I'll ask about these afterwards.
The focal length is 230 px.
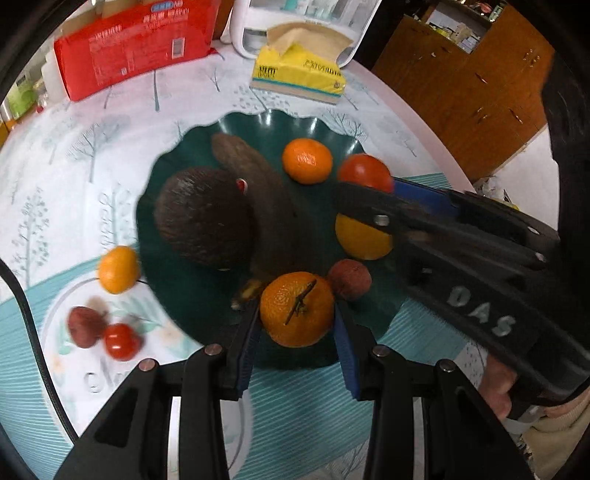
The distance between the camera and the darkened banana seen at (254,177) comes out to 0.156 m.
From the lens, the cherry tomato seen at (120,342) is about 0.105 m away.
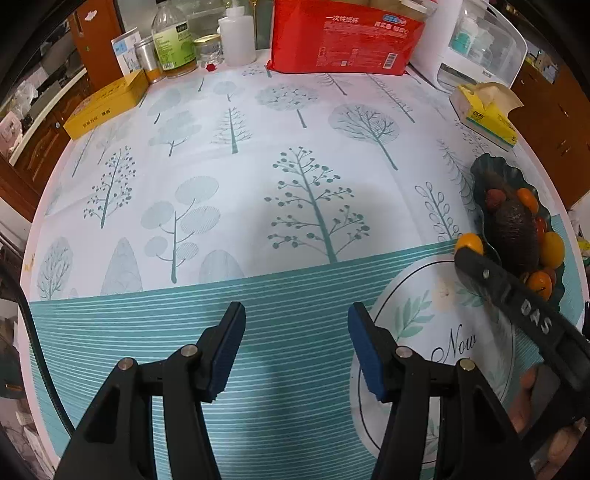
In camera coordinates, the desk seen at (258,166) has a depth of 0.206 m.
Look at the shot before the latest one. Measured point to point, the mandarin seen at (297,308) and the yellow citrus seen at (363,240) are 0.090 m apart.
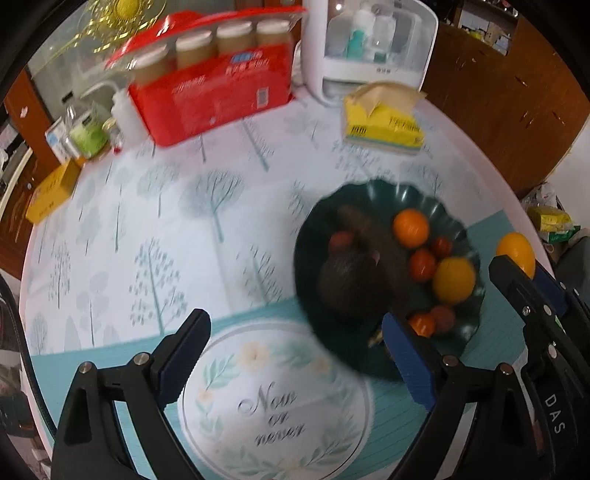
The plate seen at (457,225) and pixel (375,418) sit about 0.255 m from each other.
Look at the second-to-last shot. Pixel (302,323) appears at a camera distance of 0.155 m.
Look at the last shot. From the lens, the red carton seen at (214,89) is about 0.281 m away.
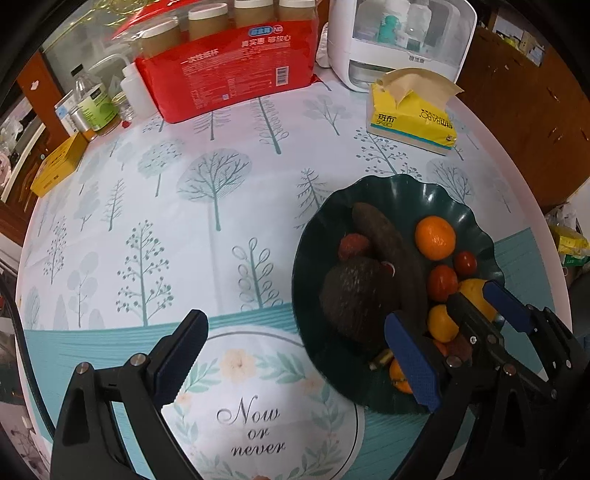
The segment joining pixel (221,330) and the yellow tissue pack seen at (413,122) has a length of 0.343 m.
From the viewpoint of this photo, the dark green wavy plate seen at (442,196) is 0.217 m away.
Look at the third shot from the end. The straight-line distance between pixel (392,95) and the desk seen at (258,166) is 0.274 m.
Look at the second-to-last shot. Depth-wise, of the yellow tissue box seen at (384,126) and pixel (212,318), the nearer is pixel (212,318).
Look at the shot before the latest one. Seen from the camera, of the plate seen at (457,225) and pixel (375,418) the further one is the plate seen at (457,225).
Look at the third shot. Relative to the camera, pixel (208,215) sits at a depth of 0.277 m.
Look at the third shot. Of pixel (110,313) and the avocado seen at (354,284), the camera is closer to the avocado seen at (354,284).
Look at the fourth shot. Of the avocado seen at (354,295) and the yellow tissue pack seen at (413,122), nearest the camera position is the avocado.
